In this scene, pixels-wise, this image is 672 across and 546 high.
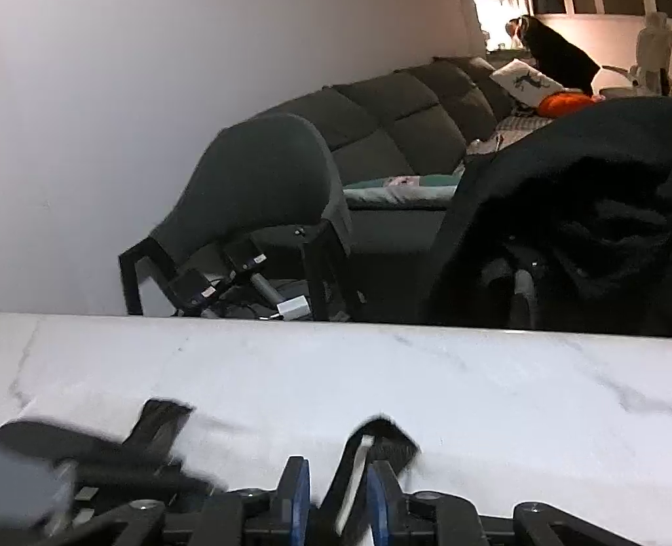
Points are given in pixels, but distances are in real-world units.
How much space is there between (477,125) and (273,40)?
48.03 inches

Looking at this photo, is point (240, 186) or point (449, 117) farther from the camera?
point (449, 117)

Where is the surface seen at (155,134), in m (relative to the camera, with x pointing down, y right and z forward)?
(-0.360, -0.446, 1.140)

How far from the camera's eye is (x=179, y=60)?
1176 millimetres

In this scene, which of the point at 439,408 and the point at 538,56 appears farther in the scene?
the point at 538,56

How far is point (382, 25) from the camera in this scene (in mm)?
2131

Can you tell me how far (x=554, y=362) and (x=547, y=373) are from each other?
1.1cm

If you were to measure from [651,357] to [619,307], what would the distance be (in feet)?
1.089

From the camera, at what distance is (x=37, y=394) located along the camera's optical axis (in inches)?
14.41

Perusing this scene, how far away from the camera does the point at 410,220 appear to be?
1057 millimetres

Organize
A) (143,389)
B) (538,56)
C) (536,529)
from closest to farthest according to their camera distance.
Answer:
(536,529) < (143,389) < (538,56)

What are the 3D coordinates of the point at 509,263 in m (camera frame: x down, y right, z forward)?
(-0.016, 0.207, 0.560)

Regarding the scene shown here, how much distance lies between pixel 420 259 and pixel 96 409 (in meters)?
0.742

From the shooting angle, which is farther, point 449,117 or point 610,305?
point 449,117

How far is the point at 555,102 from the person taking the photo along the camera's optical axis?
104.78 inches

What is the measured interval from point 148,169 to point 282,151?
0.353m

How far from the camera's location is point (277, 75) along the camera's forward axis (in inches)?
60.12

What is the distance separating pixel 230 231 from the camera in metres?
1.153

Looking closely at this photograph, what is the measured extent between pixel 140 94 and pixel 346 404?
3.557 feet

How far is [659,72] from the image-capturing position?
8.955ft

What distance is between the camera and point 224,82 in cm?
133.0

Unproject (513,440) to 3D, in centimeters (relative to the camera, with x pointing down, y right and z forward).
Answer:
(8.0, 8.8, 21.8)

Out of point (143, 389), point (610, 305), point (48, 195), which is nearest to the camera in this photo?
point (143, 389)
